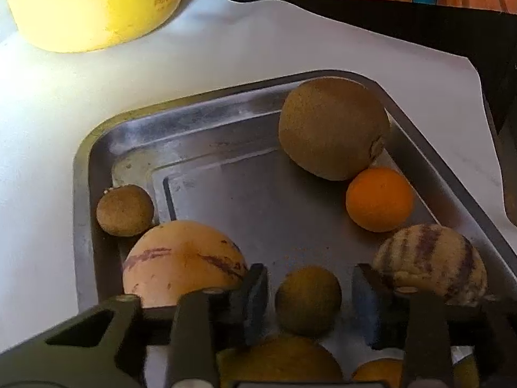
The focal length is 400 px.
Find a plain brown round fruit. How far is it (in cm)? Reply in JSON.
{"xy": [310, 293], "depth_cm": 15.5}
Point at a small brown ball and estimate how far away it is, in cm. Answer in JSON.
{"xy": [124, 210], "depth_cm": 18.0}
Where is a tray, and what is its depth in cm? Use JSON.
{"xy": [208, 158], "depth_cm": 23.3}
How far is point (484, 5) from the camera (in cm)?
80.7
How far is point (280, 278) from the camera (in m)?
0.184
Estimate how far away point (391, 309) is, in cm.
10.2
